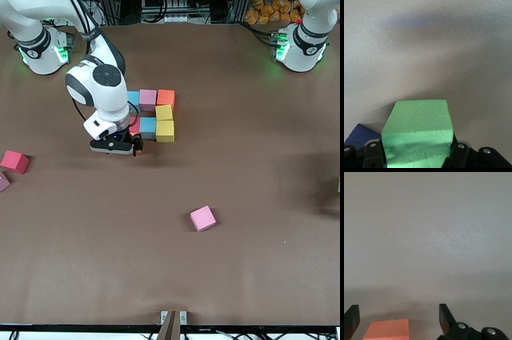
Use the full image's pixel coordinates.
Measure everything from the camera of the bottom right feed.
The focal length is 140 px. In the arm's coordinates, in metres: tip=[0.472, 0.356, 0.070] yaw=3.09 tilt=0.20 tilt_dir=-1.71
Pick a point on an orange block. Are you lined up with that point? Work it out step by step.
Orange block: at (387, 329)
Spot straight below the gripper: (401, 294)
Error right in the image ≈ -0.020 m
Error up in the image ≈ -0.043 m
Image right, in the arm's axes = (cos(yaw), sin(yaw)) = (cos(3.09), sin(3.09)) = (-0.999, 0.052)
Image up, in the arm's axes = (-sin(yaw), cos(yaw)) = (-0.052, -0.999)
Move = error right × image right + error up × image up = -0.020 × (-0.999, 0.052) + (-0.043) × (-0.052, -0.999) = (0.022, 0.042) m
Target = tip + move = (0.472, 0.356) + (0.022, 0.042) = (0.494, 0.398) m
Length of the move = √(0.022² + 0.042²) = 0.047 m
Lined up (within 0.02 m)? 0.047 ≥ 0.02, so no
